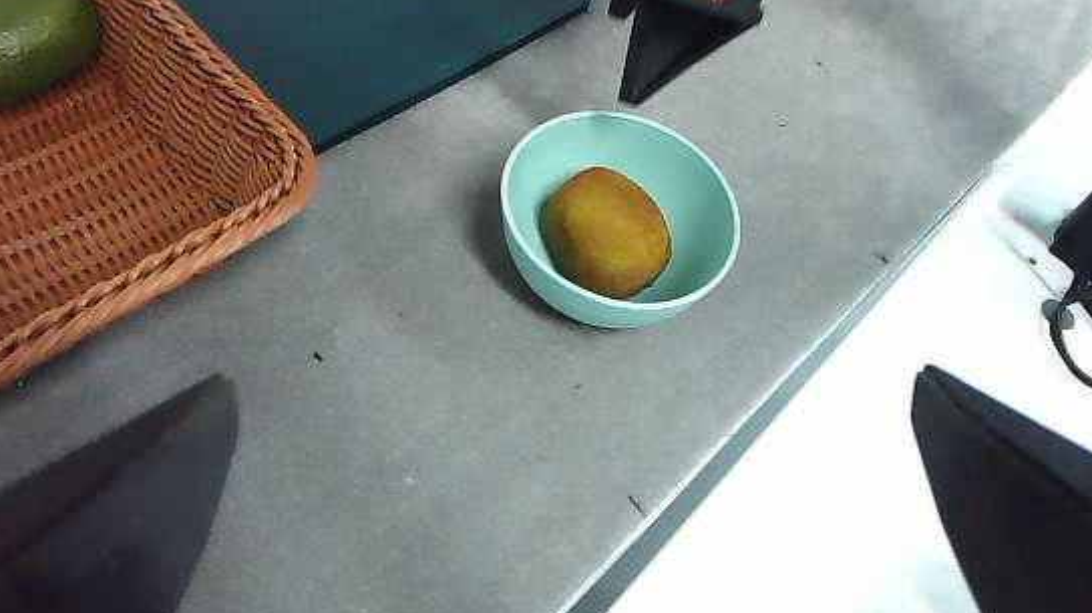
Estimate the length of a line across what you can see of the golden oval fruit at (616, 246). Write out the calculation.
True size: about 6.8 cm
Edges: (558, 187), (653, 283)
Apparent size = sqrt((653 - 558)^2 + (283 - 187)^2) = 135 px
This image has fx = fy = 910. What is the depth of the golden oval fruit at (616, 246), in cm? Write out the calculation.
Depth = focal length * true size / apparent size = 910 * 6.8 / 135 = 45.8 cm
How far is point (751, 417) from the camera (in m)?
0.45
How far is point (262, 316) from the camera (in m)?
0.42
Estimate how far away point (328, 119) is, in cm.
50.1
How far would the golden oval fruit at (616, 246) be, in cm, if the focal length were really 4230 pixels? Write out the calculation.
Depth = focal length * true size / apparent size = 4230 * 6.8 / 135 = 213.1 cm
